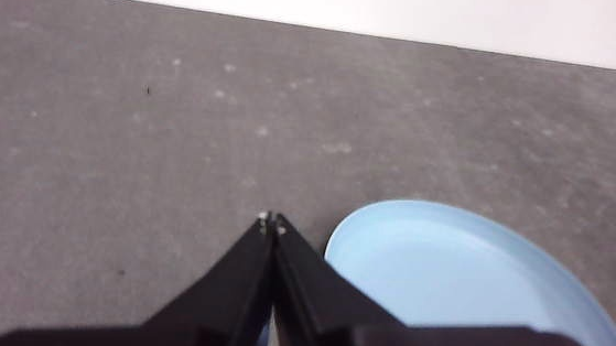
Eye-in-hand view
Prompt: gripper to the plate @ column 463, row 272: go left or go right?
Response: Right

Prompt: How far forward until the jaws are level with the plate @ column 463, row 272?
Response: 20.4 cm

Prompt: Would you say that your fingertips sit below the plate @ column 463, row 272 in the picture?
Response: No

